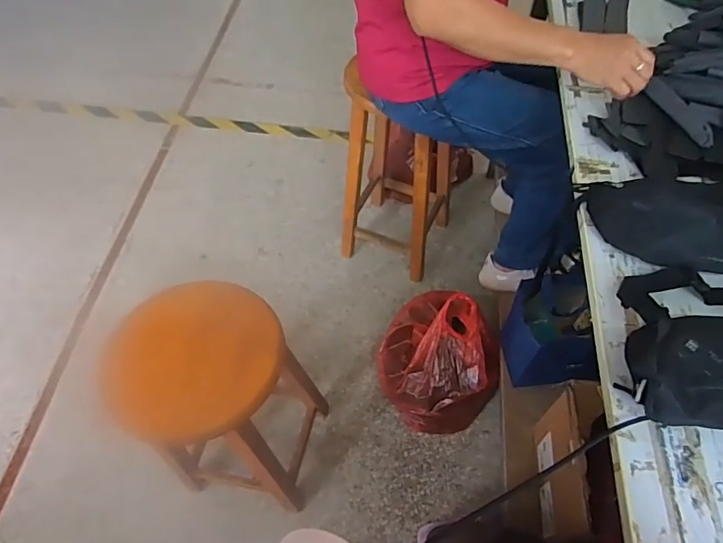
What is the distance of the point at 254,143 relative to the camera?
1.976m

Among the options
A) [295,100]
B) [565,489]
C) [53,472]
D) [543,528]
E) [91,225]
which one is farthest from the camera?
[295,100]

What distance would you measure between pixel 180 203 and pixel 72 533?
1059 mm

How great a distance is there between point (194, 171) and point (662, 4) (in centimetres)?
154.5

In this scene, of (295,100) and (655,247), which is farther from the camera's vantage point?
(295,100)

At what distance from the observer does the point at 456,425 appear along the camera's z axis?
1.215 meters

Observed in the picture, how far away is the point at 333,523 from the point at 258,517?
188 mm

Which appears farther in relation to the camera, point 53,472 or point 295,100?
point 295,100

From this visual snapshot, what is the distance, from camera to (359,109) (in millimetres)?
1167

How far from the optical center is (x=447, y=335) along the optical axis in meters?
1.147

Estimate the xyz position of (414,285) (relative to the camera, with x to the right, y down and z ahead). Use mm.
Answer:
(179, 52, 1543)

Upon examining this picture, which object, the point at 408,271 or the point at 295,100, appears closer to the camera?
the point at 408,271

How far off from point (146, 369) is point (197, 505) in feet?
1.904

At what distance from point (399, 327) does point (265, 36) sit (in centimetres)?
174.2

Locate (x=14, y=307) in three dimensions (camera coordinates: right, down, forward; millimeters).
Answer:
(-1051, 123, 1590)

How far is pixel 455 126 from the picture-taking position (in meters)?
0.921

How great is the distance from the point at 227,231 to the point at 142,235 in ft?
0.865

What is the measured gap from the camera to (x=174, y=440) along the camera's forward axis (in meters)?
0.760

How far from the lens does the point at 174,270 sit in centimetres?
157.3

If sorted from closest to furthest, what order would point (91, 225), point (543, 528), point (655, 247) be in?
point (655, 247)
point (543, 528)
point (91, 225)

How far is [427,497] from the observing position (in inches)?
45.25

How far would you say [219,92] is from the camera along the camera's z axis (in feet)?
7.202

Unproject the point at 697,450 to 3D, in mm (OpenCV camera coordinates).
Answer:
(368, 195, 467)
